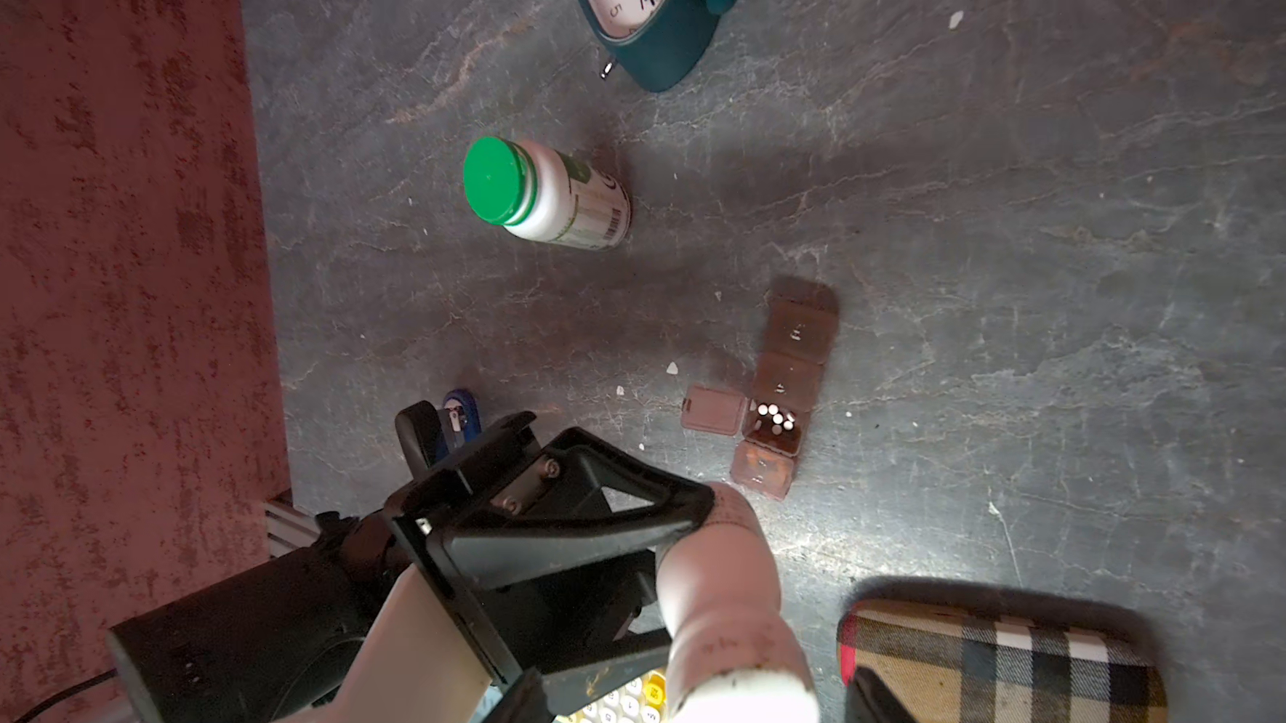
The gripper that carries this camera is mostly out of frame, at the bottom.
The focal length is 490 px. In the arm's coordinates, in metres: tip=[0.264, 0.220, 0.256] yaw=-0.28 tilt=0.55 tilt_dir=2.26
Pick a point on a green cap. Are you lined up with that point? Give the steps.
Green cap: at (496, 174)
Spot straight below the gripper: (698, 684)
Offset right in the picture ≈ -0.175 m
Offset up in the picture ≈ 0.144 m
Picture right, in the arm's axes = (cos(yaw), sin(yaw)) = (cos(-0.28), sin(-0.28)) = (0.961, -0.276)
Picture up, in the arm's axes = (-sin(yaw), cos(yaw)) = (0.276, 0.961)
Move = offset right * picture right + offset up * picture up = -0.175 * (0.961, -0.276) + 0.144 * (0.276, 0.961) = (-0.128, 0.187) m
Goal = tip + move = (0.264, 0.220) + (-0.128, 0.187) = (0.136, 0.407) m
Distance to move = sqrt((-0.128)^2 + 0.187^2) = 0.227 m
Lined up (within 0.02 m)? 0.227 >= 0.02, so no
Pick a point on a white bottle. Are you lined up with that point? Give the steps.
White bottle: at (535, 192)
Spot straight below the gripper: (698, 684)
Offset right in the picture ≈ -0.163 m
Offset up in the picture ≈ 0.137 m
Picture right, in the arm's axes = (cos(yaw), sin(yaw)) = (cos(-0.28), sin(-0.28)) = (0.961, -0.276)
Picture up, in the arm's axes = (-sin(yaw), cos(yaw)) = (0.276, 0.961)
Move = offset right * picture right + offset up * picture up = -0.163 * (0.961, -0.276) + 0.137 * (0.276, 0.961) = (-0.119, 0.177) m
Goal = tip + move = (0.264, 0.220) + (-0.119, 0.177) = (0.145, 0.397) m
Distance to move = sqrt((-0.119)^2 + 0.177^2) = 0.213 m
Lined up (within 0.02 m)? 0.213 >= 0.02, so no
